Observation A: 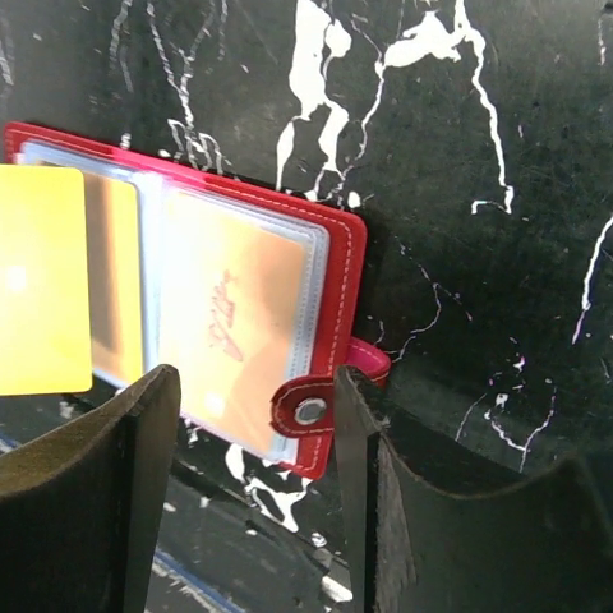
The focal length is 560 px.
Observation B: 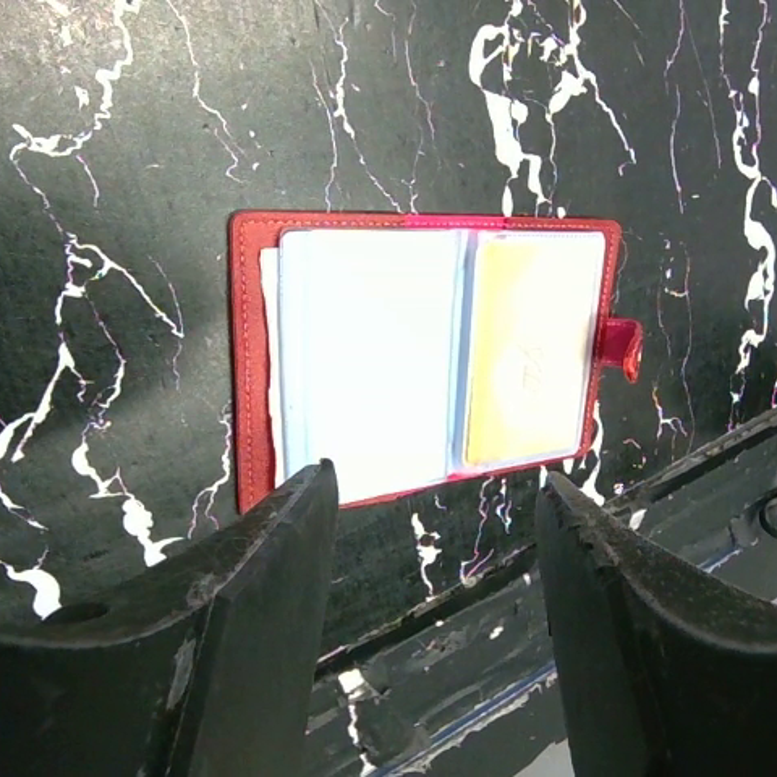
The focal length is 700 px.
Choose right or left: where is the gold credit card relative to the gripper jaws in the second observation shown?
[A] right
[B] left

[A]

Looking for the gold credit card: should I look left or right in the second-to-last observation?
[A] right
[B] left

[B]

